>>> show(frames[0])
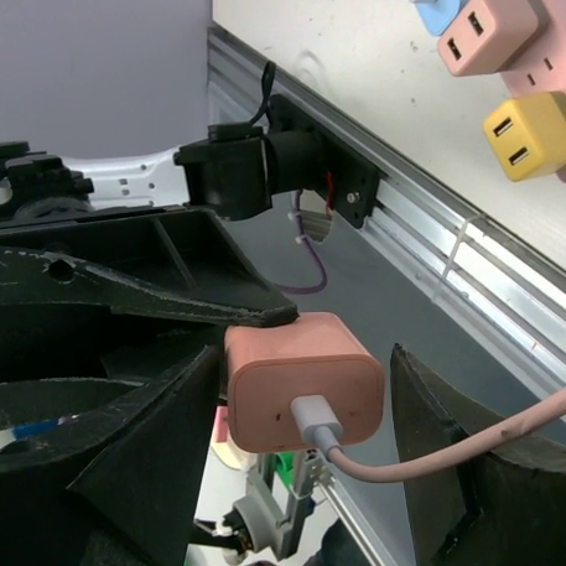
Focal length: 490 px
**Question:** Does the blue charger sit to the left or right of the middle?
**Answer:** right

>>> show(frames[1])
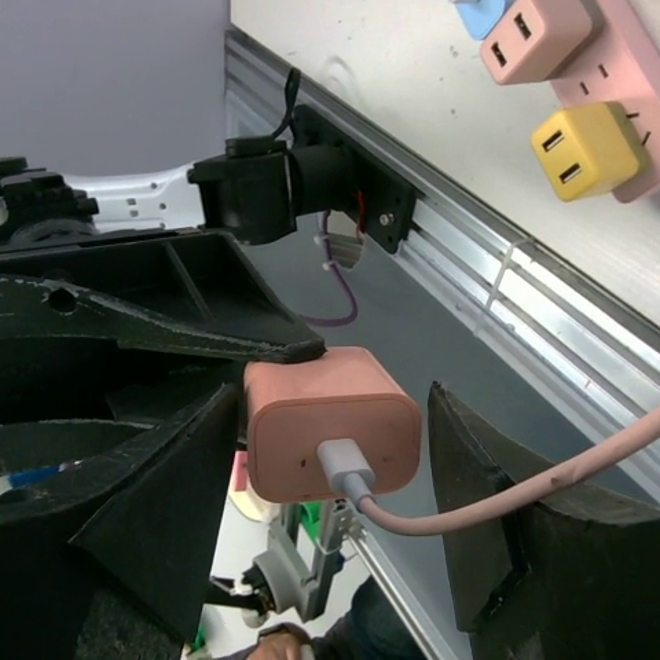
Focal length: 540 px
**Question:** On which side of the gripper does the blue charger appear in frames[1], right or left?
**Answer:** right

